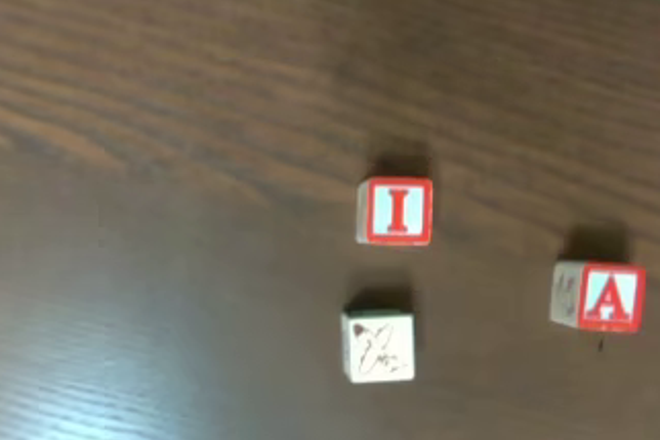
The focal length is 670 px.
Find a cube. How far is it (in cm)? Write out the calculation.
Location: (597, 293)
Endpoints: (594, 330), (600, 263)
Size in pixels = sqrt((600 - 594)**2 + (330 - 263)**2) = 67 px
Physical size ~ 3.1 cm
Distance = focal length * physical size / size in pixels = 670 * 3.1 / 67 = 31.0 cm
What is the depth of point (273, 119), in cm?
33.3
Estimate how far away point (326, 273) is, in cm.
33.9
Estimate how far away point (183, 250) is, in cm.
34.0
